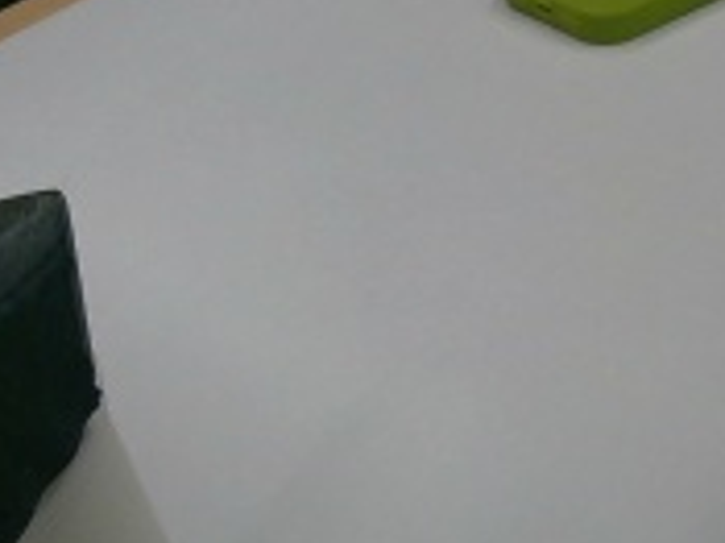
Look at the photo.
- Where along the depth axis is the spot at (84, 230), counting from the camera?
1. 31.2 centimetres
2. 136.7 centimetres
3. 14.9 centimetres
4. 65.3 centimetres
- 1
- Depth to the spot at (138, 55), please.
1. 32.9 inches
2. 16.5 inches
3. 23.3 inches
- 2
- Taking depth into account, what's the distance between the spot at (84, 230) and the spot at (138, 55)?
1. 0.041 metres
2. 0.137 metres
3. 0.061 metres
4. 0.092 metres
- 2
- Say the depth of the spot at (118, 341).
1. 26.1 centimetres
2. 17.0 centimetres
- 1
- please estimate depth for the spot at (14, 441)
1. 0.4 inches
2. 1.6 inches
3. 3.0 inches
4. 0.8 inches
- 3
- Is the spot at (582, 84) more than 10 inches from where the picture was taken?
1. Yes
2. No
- 1
